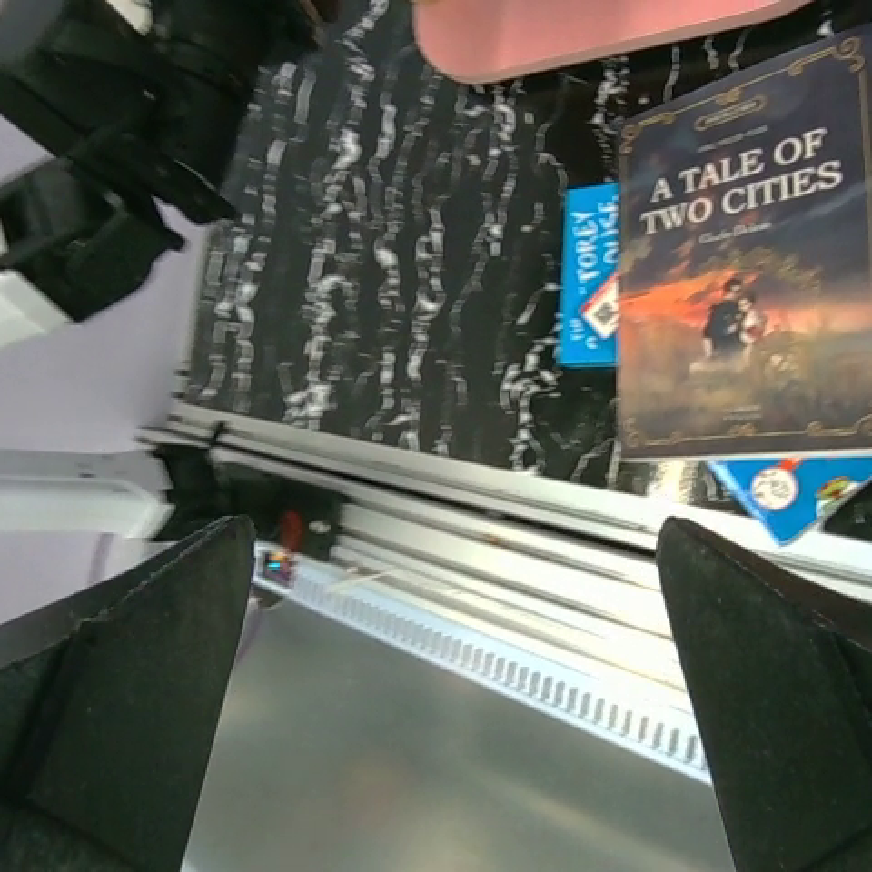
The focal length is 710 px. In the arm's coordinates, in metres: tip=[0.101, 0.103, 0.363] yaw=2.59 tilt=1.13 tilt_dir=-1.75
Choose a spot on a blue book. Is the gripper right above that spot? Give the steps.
Blue book: at (602, 318)
Where the gripper would land: (800, 534)
Error right in the picture ≈ -0.107 m
Error up in the picture ≈ 0.139 m
Picture right, in the arm's axes = (cos(yaw), sin(yaw)) = (cos(2.59), sin(2.59)) = (-0.852, 0.524)
Picture up, in the arm's axes = (-sin(yaw), cos(yaw)) = (-0.524, -0.852)
Move = error right × picture right + error up × picture up = -0.107 × (-0.852, 0.524) + 0.139 × (-0.524, -0.852) = (0.018, -0.174) m
Goal = tip + move = (0.101, 0.103) + (0.018, -0.174) = (0.119, -0.071) m
Distance to move = √(0.018² + (-0.174)²) = 0.175 m
Lined up (within 0.02 m)? 0.175 ≥ 0.02, so no
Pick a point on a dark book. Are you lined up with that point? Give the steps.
Dark book: at (758, 291)
Where the gripper would land: (800, 534)
Error right in the picture ≈ -0.005 m
Error up in the picture ≈ 0.128 m
Picture right, in the arm's axes = (cos(yaw), sin(yaw)) = (cos(2.59), sin(2.59)) = (-0.852, 0.524)
Picture up, in the arm's axes = (-sin(yaw), cos(yaw)) = (-0.524, -0.852)
Move = error right × picture right + error up × picture up = -0.005 × (-0.852, 0.524) + 0.128 × (-0.524, -0.852) = (-0.063, -0.112) m
Goal = tip + move = (0.101, 0.103) + (-0.063, -0.112) = (0.038, -0.009) m
Distance to move = √((-0.063)² + (-0.112)²) = 0.129 m
Lined up (within 0.02 m)? 0.129 ≥ 0.02, so no
